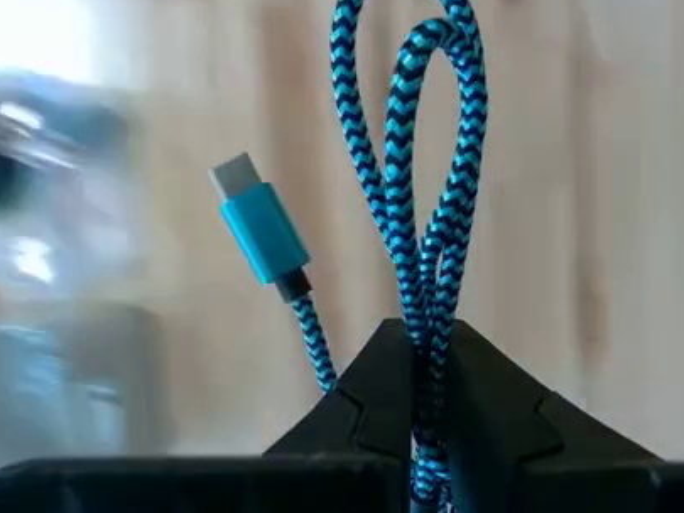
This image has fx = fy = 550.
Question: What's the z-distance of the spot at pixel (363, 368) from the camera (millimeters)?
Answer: about 82 mm

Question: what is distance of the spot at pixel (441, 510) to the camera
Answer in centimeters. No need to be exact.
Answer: about 10 cm

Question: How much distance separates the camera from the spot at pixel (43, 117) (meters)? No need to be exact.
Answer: about 0.40 m

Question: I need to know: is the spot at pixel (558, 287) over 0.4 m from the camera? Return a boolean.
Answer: false

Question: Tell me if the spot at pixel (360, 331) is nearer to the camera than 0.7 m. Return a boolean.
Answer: true

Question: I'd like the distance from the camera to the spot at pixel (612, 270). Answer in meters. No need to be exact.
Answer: about 0.27 m

